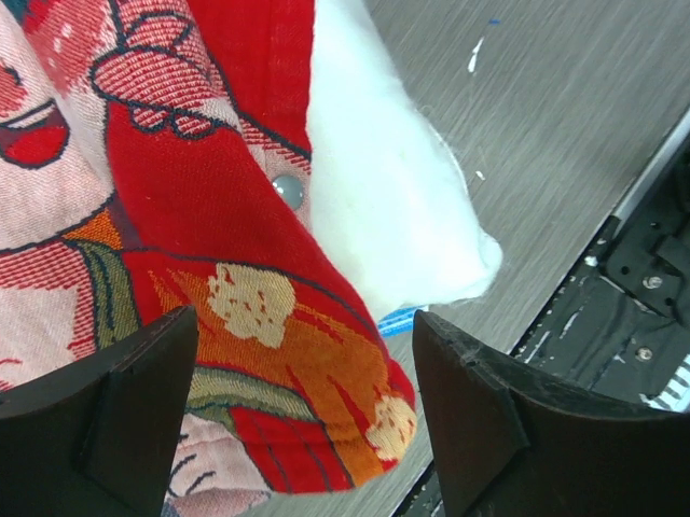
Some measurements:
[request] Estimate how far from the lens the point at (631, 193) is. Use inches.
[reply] 14.4 inches
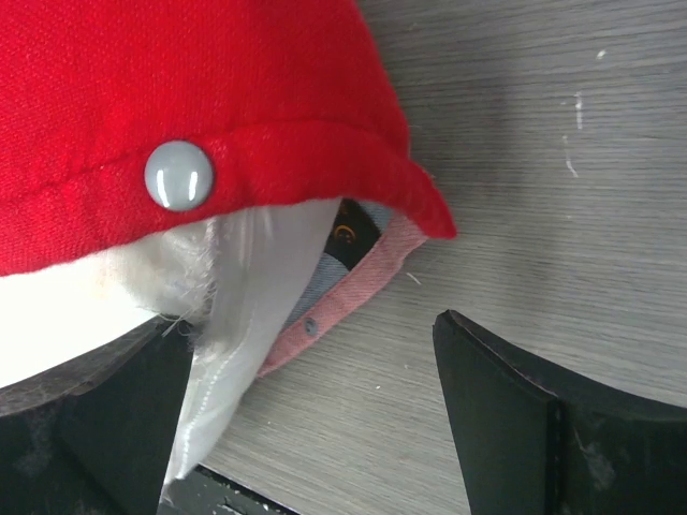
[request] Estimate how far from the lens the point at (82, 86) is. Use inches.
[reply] 4.5 inches
